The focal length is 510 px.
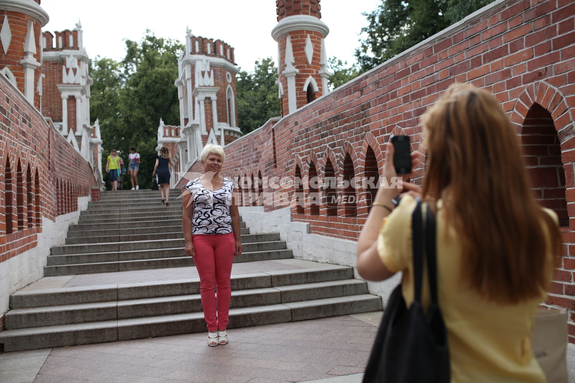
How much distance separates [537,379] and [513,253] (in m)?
0.42

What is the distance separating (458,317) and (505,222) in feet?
1.01

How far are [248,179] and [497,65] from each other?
837 cm

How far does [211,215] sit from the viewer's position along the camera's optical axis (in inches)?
195

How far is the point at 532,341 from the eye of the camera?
174 centimetres

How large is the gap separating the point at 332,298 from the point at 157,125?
36422 mm

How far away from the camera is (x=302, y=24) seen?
11.9 meters

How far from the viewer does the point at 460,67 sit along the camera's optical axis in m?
5.07

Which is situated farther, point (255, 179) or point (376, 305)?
point (255, 179)

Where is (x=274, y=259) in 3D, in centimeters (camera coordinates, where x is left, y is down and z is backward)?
(25, 127, -945)

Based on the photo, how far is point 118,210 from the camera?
42.6 ft

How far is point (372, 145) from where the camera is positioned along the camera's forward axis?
694 centimetres

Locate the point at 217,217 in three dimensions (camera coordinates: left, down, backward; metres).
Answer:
(0.68, 0.26, -4.97)

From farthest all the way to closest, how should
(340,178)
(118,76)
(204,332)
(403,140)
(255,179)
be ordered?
(118,76)
(255,179)
(340,178)
(204,332)
(403,140)

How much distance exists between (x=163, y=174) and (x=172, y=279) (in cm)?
706

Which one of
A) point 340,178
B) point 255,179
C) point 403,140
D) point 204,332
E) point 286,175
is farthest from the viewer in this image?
point 255,179

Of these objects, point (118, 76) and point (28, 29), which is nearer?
point (28, 29)

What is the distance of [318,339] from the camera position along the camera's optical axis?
5332mm

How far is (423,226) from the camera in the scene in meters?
1.45

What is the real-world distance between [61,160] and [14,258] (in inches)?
198

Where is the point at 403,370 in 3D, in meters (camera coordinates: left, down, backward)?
(-0.33, 0.51, -1.45)

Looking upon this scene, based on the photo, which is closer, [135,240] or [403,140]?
[403,140]

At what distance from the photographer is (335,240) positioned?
8133 millimetres
